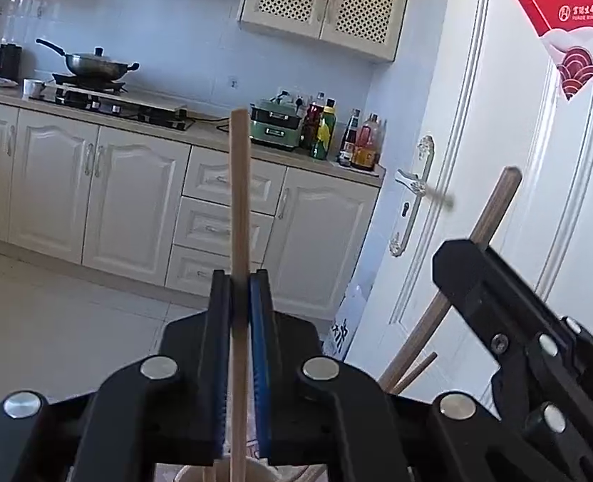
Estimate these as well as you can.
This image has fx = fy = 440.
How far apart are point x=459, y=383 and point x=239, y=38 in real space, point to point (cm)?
196.6
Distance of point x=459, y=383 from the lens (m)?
0.649
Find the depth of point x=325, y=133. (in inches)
75.0
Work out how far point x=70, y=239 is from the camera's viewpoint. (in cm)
181.7
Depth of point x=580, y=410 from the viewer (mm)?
81
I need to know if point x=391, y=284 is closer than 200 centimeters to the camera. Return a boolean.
True
